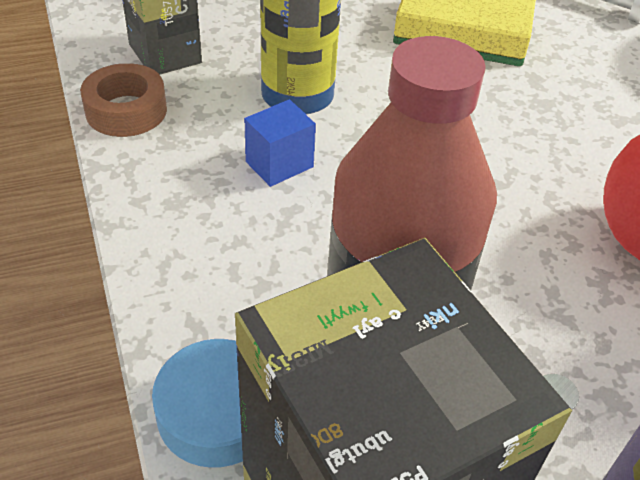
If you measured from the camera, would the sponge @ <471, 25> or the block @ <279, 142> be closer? The block
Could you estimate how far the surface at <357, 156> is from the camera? 27.8 cm
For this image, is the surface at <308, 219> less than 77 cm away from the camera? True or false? True
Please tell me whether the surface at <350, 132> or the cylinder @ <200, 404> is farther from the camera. The surface at <350, 132>
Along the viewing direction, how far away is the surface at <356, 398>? 22.2 cm
